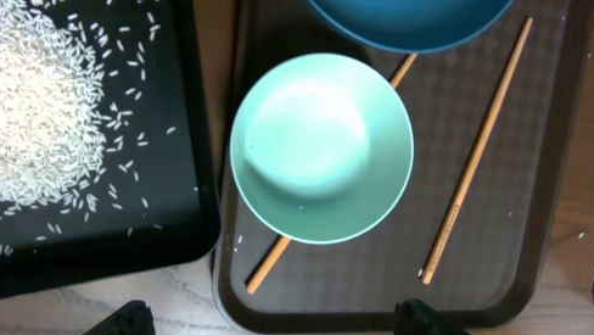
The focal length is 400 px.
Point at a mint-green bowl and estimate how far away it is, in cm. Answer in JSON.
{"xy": [323, 137], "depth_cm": 29.4}
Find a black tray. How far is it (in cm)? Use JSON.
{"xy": [90, 253], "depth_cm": 26.9}
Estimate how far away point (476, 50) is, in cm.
32.4
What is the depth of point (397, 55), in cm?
30.7
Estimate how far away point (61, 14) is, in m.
0.244
